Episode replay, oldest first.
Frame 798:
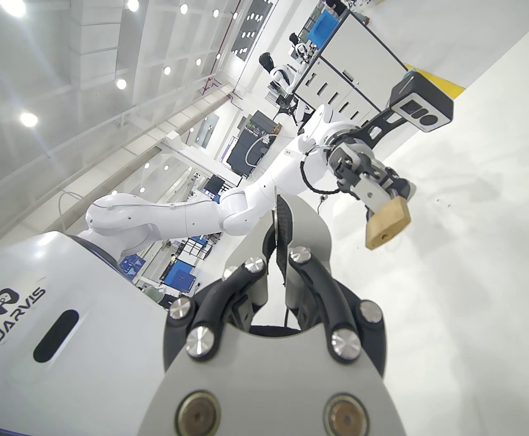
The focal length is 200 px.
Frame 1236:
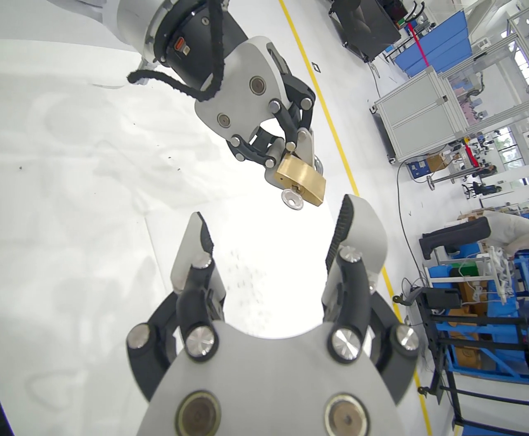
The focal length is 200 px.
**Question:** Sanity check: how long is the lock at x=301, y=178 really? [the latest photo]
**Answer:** 44 mm

